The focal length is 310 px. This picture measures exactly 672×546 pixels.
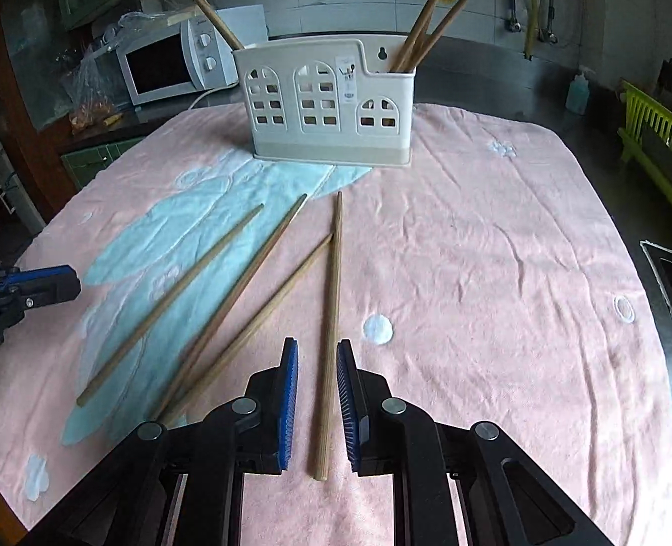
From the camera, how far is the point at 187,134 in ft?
1.501

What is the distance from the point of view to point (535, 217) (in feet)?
0.852

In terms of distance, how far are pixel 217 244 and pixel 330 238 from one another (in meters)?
0.099

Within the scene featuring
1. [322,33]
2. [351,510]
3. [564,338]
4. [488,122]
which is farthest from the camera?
[322,33]

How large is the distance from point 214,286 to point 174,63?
854mm

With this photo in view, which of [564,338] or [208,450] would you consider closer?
[208,450]

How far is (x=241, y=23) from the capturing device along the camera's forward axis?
65.3 centimetres

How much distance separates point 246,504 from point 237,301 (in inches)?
5.49

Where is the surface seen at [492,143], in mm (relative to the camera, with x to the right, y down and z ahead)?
(225, -182, 370)

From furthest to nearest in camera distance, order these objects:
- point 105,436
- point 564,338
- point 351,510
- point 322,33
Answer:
point 322,33 > point 564,338 > point 105,436 > point 351,510

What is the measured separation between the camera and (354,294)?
0.214 metres

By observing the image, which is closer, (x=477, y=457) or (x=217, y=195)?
(x=477, y=457)

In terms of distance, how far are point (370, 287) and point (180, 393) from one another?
0.148 meters

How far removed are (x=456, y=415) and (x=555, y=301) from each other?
125mm

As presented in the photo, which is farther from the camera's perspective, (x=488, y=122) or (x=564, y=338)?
(x=488, y=122)

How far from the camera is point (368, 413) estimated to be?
0.264 feet

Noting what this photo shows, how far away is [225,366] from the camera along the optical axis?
181 millimetres

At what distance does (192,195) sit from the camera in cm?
31.4

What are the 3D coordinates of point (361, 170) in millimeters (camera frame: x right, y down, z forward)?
(29, -111, 324)

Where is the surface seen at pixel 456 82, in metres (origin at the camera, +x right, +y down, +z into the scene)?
(0.354, -0.536, 0.707)

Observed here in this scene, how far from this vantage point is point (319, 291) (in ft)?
0.712

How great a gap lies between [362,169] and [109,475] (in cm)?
33.4

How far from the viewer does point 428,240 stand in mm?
244
